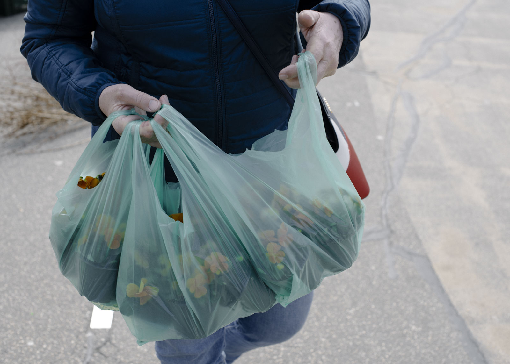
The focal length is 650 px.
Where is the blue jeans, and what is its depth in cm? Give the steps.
Location: (239, 336)
Edges: (161, 361), (306, 313)
Size in the image = √((306 − 161)² + (361 − 313)²) = 153 px
Physical size ≈ 29.0 cm
Depth = focal length × physical size / size in the image = 650 × 29.0 / 153 = 123.2 cm
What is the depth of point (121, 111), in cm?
95.0
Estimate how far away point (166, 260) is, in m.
0.957
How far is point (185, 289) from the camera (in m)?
0.938
